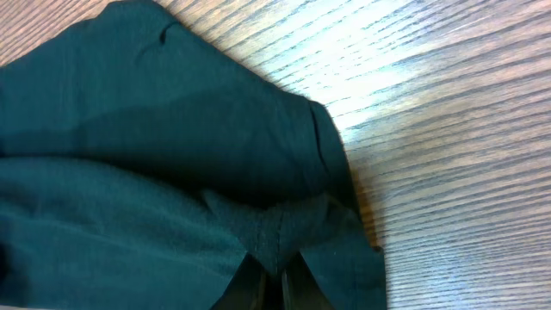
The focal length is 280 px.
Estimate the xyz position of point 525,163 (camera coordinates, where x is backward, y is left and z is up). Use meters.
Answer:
(-0.146, -0.134, -0.005)

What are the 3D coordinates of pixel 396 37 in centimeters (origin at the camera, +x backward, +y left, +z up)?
(-15.5, -6.9, 6.5)

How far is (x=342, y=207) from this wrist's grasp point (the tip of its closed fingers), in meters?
0.088

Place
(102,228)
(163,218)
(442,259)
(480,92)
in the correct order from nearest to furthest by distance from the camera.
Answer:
(480,92) < (442,259) < (163,218) < (102,228)

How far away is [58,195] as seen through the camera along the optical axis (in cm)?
23.9

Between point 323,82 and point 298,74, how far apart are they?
1.7 cm

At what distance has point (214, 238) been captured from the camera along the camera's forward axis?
0.648 ft

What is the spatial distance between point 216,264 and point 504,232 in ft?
0.599

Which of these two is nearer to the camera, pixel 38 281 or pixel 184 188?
pixel 184 188

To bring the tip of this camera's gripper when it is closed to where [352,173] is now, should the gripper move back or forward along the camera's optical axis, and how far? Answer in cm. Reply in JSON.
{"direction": "forward", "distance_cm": 8.1}

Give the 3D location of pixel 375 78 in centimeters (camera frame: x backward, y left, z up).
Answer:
(-16.2, -6.0, 4.4)

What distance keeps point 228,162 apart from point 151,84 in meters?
0.081

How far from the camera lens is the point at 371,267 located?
178mm

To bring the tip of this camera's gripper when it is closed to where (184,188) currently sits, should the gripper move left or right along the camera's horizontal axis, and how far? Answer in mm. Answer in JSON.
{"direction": "left", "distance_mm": 66}

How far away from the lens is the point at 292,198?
185mm

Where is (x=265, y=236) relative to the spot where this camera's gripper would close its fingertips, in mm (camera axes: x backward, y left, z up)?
(1, 2, 7)

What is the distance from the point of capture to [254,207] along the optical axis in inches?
7.49

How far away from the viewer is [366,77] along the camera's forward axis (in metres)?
0.164

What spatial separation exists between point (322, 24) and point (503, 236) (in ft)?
0.523

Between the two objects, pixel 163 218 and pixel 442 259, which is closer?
pixel 442 259

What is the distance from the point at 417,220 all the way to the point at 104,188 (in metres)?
0.226

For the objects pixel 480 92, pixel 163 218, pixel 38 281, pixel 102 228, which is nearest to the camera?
pixel 480 92

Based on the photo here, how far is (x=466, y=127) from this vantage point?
0.152m

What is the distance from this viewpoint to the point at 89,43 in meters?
0.209

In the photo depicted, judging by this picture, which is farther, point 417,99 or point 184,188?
point 184,188

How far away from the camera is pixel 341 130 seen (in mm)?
174

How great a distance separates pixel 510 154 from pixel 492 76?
1.69 inches
